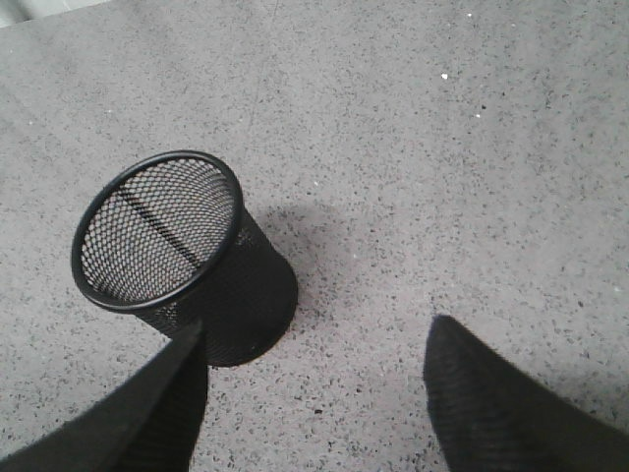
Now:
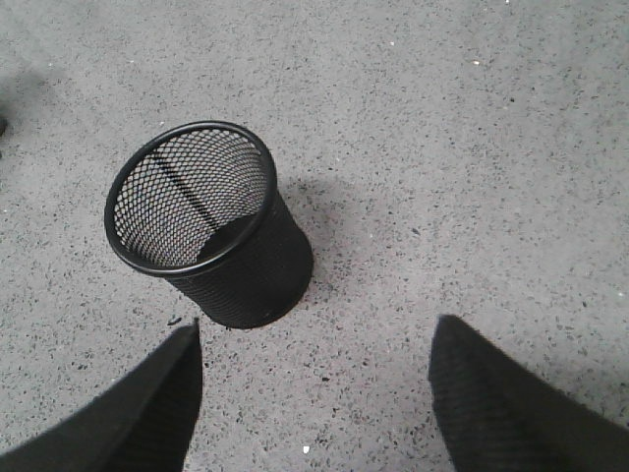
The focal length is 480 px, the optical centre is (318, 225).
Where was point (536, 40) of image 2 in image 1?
[501, 48]
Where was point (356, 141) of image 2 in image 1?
[332, 163]
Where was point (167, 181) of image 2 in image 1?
[138, 217]
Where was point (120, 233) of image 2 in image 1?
[88, 273]
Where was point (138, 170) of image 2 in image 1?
[105, 208]
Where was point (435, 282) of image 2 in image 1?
[424, 297]
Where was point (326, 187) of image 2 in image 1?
[306, 211]
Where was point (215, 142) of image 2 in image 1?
[182, 172]
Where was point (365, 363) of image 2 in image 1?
[358, 390]
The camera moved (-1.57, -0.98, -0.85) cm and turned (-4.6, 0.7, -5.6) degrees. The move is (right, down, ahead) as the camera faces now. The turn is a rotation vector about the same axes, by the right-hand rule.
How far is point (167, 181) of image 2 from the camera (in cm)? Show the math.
Match in image 1: (138, 217)
Lens distortion: small
With the camera's turn undone = (138, 217) rotated by (4.6, -0.7, 5.6) degrees = (134, 160)
Parallax in x = 134 − 167 = -33 px
Pixels from centre = 134 − 318 = -184 px
Depth = (focal length × move right − pixels from centre × move ahead) ÷ parallax = (480 × (-1.57) − (-184) × (-0.85)) ÷ (-33) = (-753.6 − 156.4) ÷ (-33) = -910 ÷ (-33) = 27.6 cm
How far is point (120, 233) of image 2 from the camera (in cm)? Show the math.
Match in image 1: (88, 273)
Lens distortion: small
With the camera's turn undone = (88, 273) rotated by (4.6, -0.7, 5.6) degrees = (80, 212)
Parallax in x = 80 − 120 = -40 px
Pixels from centre = 80 − 318 = -238 px
Depth = (focal length × move right − pixels from centre × move ahead) ÷ parallax = (480 × (-1.57) − (-238) × (-0.85)) ÷ (-40) = (-753.6 − 202.3) ÷ (-40) = -955.9 ÷ (-40) = 23.9 cm
